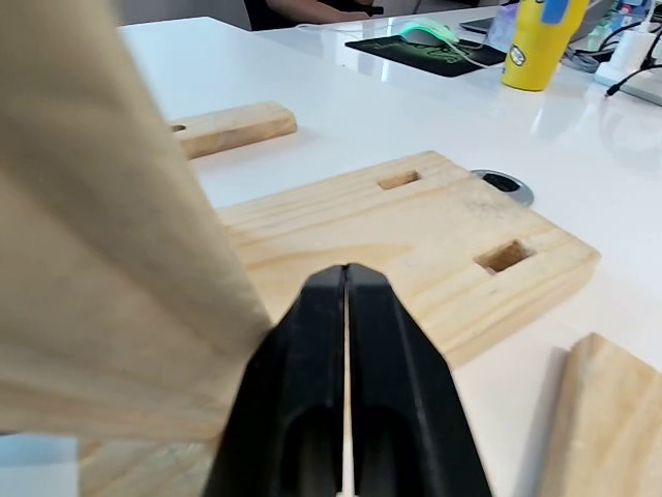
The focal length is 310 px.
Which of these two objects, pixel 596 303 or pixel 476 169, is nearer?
pixel 596 303

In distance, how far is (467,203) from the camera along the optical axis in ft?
0.647

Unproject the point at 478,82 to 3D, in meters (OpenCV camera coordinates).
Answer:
(0.216, -0.275, 0.478)

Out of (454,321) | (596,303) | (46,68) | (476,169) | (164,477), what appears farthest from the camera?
(476,169)

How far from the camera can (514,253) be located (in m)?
0.171

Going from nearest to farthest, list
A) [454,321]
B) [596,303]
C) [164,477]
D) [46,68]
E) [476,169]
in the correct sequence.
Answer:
[46,68]
[164,477]
[454,321]
[596,303]
[476,169]

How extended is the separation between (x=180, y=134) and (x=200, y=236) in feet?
0.749

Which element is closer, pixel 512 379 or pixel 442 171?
pixel 512 379

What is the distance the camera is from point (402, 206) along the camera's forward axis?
196mm

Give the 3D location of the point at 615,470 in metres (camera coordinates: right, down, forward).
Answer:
(0.095, 0.070, 0.104)

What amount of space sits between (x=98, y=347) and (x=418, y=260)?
0.446ft

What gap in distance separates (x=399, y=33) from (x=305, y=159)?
54.7cm

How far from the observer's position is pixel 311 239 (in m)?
0.174

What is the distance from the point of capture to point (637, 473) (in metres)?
0.103

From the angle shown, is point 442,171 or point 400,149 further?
point 400,149

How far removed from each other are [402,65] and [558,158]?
0.333m

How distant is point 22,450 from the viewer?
4.51 inches

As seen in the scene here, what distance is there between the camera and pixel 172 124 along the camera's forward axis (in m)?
0.263

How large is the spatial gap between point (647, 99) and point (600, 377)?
22.18 inches

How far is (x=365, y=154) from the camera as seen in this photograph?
0.290 meters

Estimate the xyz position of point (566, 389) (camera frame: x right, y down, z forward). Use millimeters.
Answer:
(98, 53, 133)

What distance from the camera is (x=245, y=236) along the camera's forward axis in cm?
17.7

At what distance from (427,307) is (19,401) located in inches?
5.25
